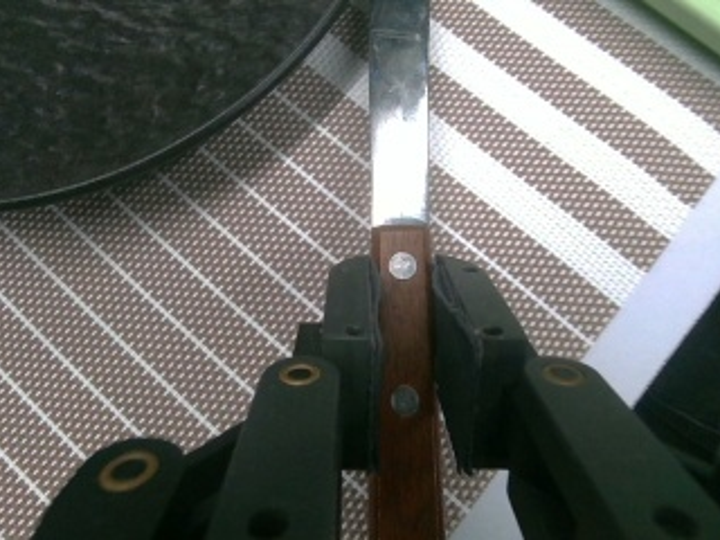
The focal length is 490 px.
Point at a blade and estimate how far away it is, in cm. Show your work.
Location: (390, 115)
Endpoints: (372, 113), (426, 113)
Span in the image = 426 - 372 = 54 px
Physical span ≈ 1.1 cm
Distance = focal length * physical span / span in the image = 490 * 1.1 / 54 = 10.0 cm
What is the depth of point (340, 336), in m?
0.07
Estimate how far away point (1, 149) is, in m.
0.12
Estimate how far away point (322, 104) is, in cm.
13.5
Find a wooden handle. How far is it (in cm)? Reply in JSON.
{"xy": [403, 482], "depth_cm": 8.3}
